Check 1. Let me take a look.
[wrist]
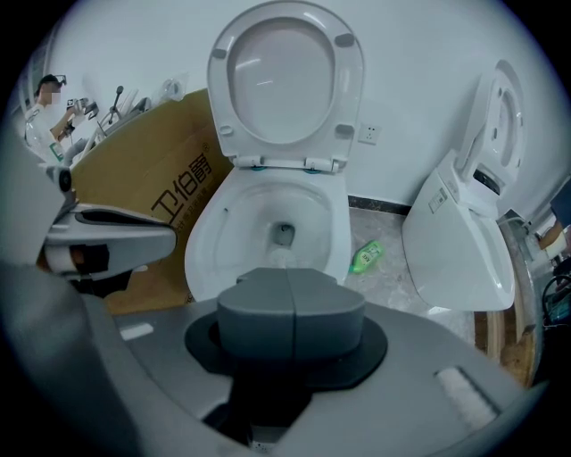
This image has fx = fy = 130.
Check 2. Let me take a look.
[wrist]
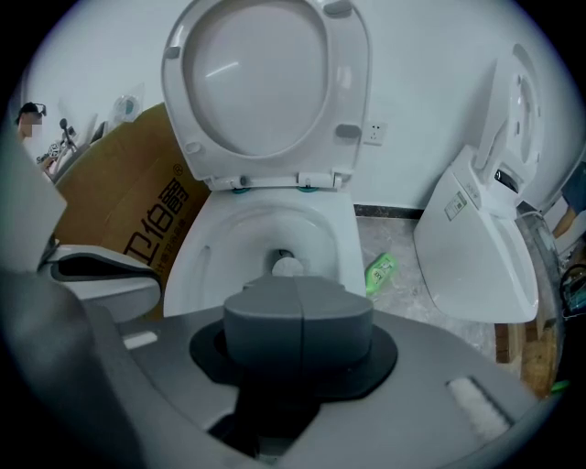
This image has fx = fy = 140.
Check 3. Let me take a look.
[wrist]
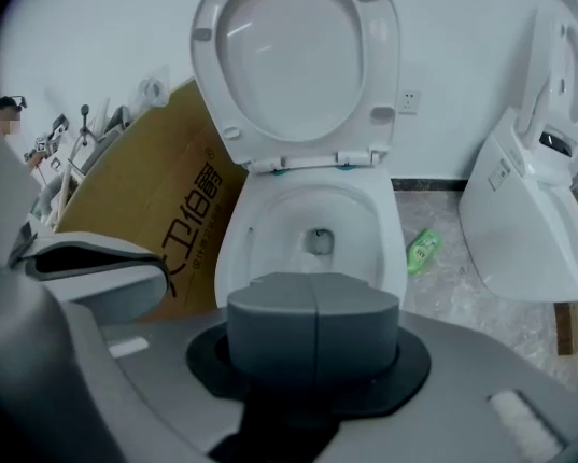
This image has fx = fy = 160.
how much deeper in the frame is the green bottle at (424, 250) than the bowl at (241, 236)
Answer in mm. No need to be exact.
148 mm

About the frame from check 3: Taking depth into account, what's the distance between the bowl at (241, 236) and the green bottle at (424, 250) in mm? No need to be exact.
646 mm

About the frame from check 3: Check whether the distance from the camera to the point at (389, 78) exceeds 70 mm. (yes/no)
yes

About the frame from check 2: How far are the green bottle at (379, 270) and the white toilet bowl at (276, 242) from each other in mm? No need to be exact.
449 mm

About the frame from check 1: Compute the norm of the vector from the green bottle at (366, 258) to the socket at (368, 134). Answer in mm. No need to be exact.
543 mm

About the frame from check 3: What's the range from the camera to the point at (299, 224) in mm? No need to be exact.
479 mm

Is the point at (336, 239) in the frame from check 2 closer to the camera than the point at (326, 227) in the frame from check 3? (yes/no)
yes

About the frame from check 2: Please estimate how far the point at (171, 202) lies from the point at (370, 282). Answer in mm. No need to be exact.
734 mm

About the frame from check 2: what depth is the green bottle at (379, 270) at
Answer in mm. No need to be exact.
522 mm

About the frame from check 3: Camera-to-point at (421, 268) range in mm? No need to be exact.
511 mm

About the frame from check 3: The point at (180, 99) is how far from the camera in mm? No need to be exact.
278 mm

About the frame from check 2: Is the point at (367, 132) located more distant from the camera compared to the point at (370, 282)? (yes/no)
no

